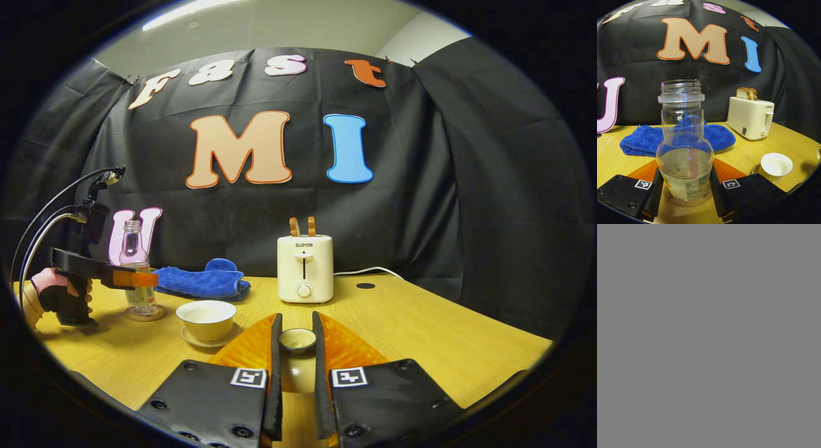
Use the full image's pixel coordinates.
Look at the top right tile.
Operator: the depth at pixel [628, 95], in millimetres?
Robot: 332 mm.
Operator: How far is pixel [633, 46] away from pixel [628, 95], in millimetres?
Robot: 275 mm.
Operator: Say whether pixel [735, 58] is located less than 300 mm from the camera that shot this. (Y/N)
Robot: N.
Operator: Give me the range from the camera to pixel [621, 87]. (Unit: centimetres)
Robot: 30.8 cm.
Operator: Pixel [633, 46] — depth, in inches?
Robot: 10.1 in.
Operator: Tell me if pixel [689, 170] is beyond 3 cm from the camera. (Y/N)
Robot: Y.
